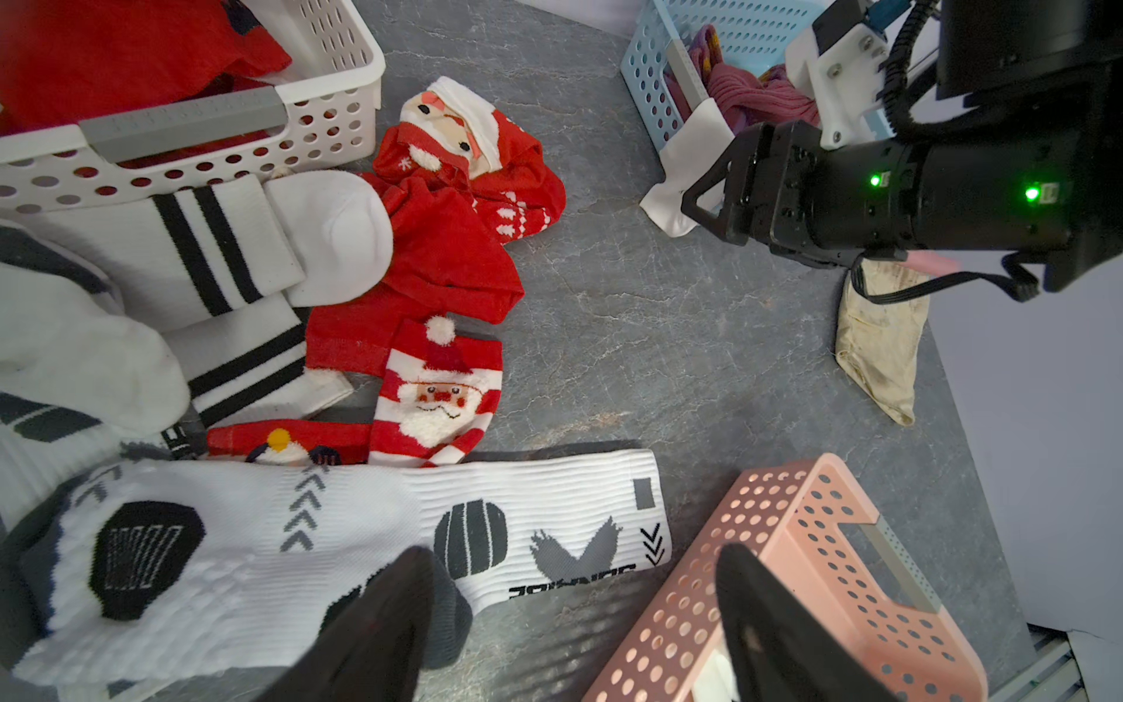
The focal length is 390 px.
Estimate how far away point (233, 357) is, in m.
0.237
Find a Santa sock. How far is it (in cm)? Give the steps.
Position in the image: (442, 381)
Opposite edges: (382, 384), (494, 412)
Span in the image = √((494 − 382)² + (412 − 384)²) = 115 px
Real span ≈ 7.5 cm
Distance = focal length × real span / span in the image = 390 × 7.5 / 115 = 25.4 cm
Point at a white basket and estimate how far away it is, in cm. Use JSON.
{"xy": [337, 142], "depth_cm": 26.9}
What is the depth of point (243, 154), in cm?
23.3
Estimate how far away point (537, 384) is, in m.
0.310
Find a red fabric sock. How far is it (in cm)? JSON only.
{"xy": [286, 442], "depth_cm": 22.2}
